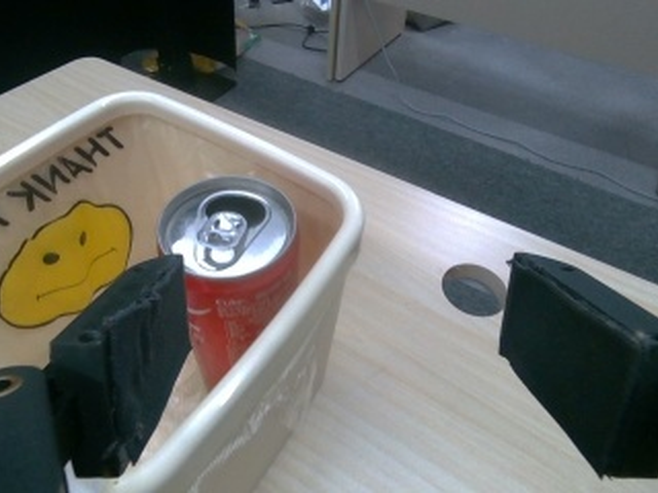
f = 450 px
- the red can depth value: 0.16 metres
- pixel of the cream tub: <321, 210>
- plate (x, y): not in frame
